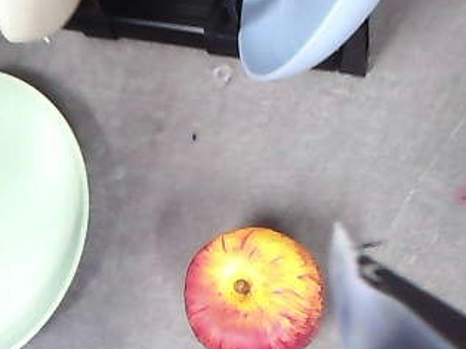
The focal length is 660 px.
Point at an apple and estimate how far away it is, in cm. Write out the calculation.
Pixel: (256, 296)
Endpoints: (184, 296), (324, 296)
Size in pixels = 324 − 184 = 140 px
Physical size ≈ 7.0 cm
Depth = focal length × physical size / size in pixels = 660 × 7.0 / 140 = 33.0 cm
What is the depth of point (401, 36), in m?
0.401
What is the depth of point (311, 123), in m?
0.404
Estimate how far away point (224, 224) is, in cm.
40.4
